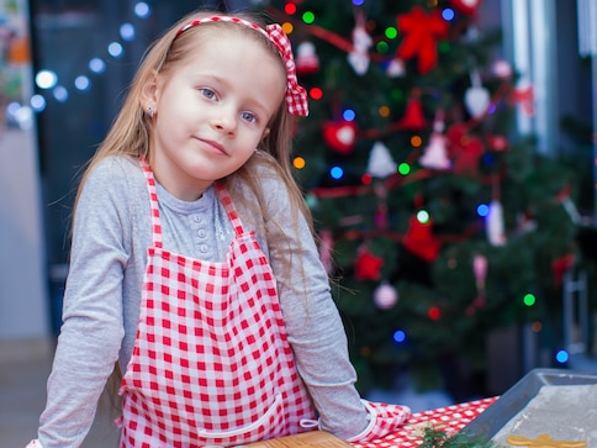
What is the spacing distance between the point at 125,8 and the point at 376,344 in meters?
3.03

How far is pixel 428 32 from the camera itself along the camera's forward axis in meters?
3.11

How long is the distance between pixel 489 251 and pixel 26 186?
279cm

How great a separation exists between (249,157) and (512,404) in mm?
433

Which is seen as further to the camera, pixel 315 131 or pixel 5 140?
pixel 5 140

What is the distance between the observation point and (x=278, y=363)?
1183 mm

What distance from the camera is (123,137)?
1.20 m

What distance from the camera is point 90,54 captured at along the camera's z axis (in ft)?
17.9

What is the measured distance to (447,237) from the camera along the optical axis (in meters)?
3.23

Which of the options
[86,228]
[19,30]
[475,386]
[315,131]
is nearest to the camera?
[86,228]

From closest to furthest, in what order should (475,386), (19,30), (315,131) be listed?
(315,131)
(475,386)
(19,30)

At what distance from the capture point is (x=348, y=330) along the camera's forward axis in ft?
10.1

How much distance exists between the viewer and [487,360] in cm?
361

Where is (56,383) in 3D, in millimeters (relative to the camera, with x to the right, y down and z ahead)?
(-259, 170, 1025)

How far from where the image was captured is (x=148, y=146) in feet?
3.97

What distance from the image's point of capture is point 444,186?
10.3 ft

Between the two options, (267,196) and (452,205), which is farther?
(452,205)

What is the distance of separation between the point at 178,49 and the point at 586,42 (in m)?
2.71

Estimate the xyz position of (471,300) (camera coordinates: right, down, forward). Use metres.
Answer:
(0.57, 0.25, 3.14)

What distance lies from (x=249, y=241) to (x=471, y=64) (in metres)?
2.17

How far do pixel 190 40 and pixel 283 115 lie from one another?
0.17 m

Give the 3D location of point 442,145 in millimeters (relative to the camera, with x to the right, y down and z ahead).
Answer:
(463, -254, 3103)

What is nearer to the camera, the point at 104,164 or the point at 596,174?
the point at 104,164
